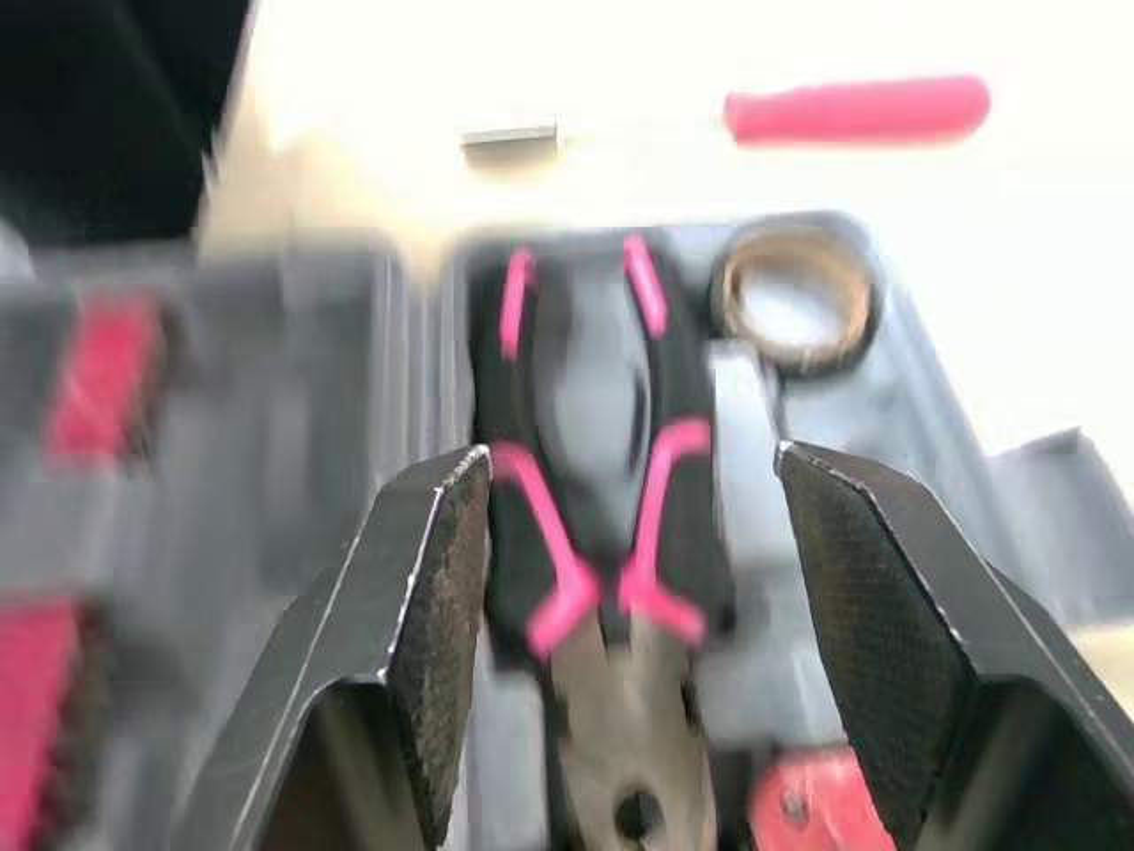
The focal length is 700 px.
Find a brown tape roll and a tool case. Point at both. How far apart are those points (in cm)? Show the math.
Brown tape roll: at (805, 252), depth ≈ 18.8 cm
Tool case: at (316, 376), depth ≈ 18.0 cm
Offset in the image plane ≈ 13.4 cm
Depth offset = 18.8 − 18.0 = 0.8 cm
Distance = √(offset in the image plane² + depth offset²) = √(13.4² + 0.8²) = 13.4 cm
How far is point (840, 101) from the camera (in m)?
0.228
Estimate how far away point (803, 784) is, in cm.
12.6
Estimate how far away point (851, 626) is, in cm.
7.7
